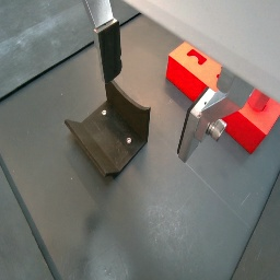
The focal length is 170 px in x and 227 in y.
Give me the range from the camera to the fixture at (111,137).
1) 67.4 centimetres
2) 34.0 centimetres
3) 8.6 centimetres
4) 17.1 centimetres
2
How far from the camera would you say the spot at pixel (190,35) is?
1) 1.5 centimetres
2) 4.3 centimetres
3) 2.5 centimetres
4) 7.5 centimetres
4
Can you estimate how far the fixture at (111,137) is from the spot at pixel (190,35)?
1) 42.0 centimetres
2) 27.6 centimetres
2
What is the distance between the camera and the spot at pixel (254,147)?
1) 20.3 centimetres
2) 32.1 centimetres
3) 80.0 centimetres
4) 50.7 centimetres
2
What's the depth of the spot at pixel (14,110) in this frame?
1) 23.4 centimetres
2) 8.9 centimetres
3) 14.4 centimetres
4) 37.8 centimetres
4
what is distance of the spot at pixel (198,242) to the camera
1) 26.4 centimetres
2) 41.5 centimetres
1
